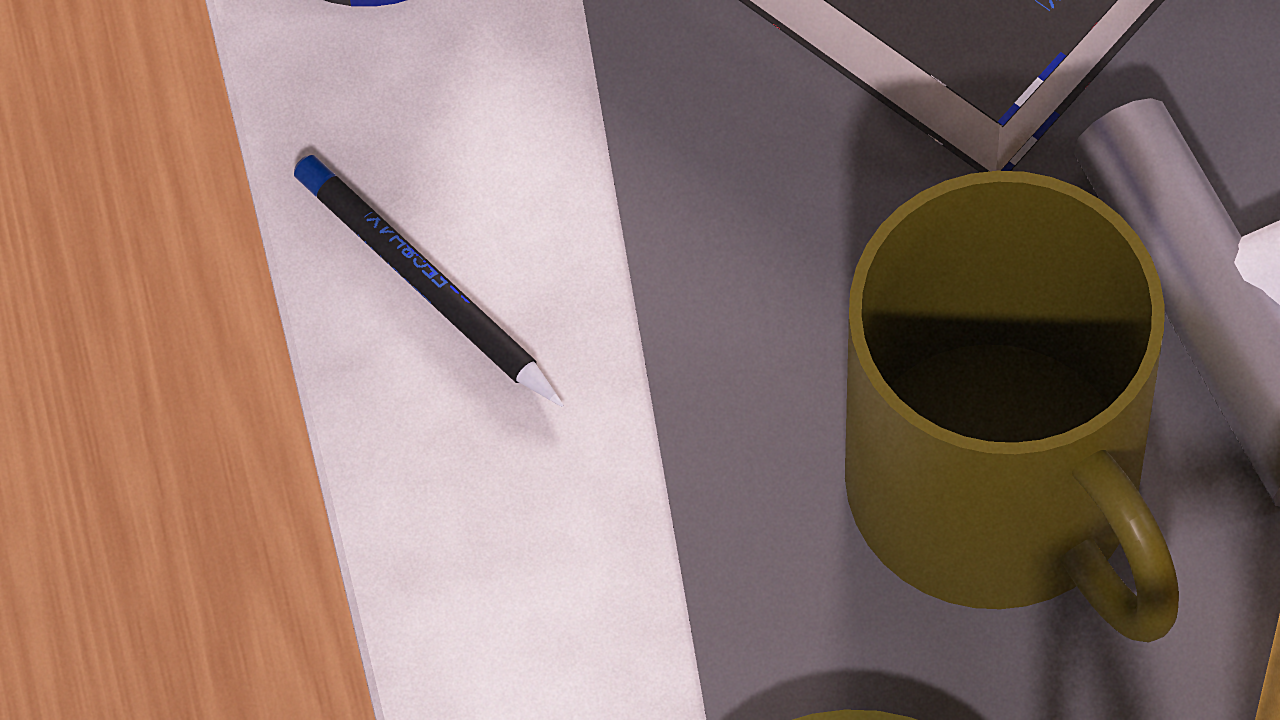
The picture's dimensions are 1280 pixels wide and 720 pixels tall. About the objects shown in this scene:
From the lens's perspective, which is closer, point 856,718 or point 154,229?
point 856,718

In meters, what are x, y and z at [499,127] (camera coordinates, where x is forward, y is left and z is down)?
(1.323, 0.037, -0.062)

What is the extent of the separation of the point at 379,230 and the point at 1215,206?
21.7 cm

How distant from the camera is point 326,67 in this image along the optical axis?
1.33 metres

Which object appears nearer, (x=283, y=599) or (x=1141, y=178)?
(x=1141, y=178)

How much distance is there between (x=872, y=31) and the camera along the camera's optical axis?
4.241 ft

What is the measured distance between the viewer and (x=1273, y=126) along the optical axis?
1.31 m

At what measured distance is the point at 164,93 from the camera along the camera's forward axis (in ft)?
7.62

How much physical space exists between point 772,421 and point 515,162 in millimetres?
102

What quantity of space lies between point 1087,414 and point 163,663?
98.6 centimetres

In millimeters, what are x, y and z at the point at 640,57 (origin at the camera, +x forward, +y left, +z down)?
(1329, 0, -81)

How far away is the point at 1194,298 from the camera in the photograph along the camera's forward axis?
1.27m

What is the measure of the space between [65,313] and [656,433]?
1027 millimetres

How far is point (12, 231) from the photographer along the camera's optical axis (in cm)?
229.3

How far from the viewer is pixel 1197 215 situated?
1.27 m

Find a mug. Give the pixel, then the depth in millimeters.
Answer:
[1012,360], 1284 millimeters

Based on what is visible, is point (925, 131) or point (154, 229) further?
point (154, 229)

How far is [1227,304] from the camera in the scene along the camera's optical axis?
4.146ft
